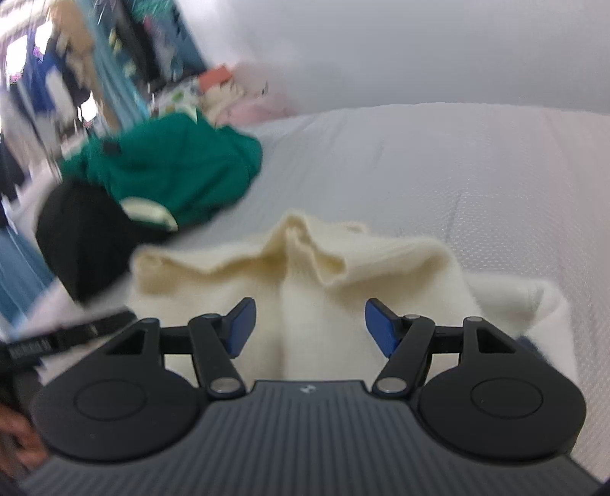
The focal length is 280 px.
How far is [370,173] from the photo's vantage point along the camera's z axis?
0.371 meters

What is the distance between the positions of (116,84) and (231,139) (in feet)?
3.383

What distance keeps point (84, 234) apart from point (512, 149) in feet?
2.210

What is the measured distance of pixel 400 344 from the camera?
0.070 metres

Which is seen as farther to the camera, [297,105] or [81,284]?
[297,105]

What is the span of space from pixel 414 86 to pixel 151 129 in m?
1.142

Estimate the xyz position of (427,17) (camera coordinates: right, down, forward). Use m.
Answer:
(0.496, -0.910, 0.854)

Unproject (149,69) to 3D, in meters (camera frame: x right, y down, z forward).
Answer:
(-0.854, -0.869, 1.127)

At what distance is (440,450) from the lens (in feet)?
0.108

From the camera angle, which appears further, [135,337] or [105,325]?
[105,325]

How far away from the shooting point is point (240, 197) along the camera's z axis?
18.59 inches

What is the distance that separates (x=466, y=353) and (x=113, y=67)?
158.4cm

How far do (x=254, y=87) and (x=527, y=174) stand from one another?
1653mm

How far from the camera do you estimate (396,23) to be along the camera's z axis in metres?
0.944

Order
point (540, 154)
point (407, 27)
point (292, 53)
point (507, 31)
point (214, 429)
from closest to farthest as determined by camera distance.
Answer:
point (214, 429) < point (540, 154) < point (507, 31) < point (407, 27) < point (292, 53)

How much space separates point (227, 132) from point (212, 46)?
1.417 meters

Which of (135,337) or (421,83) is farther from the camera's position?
(421,83)

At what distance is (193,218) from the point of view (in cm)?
44.6

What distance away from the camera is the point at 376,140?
43.3 centimetres

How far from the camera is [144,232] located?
0.427 meters

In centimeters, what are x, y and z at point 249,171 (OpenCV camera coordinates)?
(-11.1, -11.2, 49.5)

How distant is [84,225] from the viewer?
0.381 metres

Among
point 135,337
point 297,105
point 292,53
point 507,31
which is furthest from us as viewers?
point 297,105
